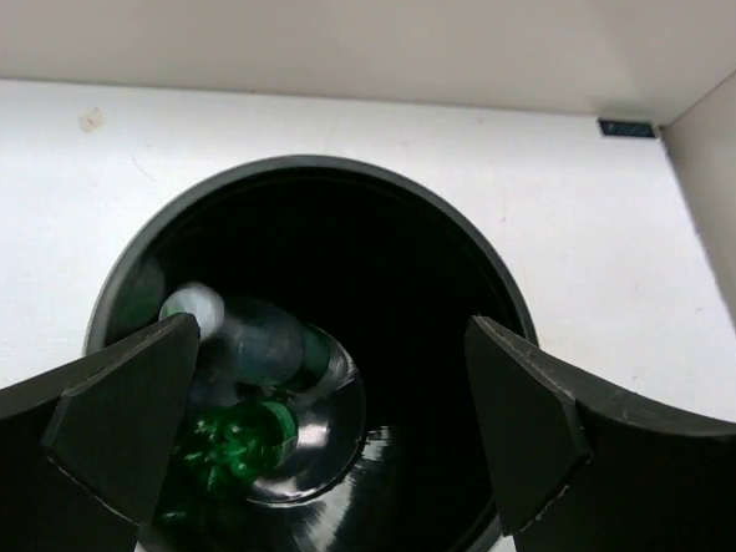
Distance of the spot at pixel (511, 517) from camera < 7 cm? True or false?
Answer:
False.
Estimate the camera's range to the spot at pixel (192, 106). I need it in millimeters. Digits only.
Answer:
570
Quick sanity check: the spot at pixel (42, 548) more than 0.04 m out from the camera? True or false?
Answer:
True.
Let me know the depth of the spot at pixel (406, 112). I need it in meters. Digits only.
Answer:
0.654
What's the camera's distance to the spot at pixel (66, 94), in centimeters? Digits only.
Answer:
53.2
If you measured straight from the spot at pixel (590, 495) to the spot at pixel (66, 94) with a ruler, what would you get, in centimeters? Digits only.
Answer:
63.8
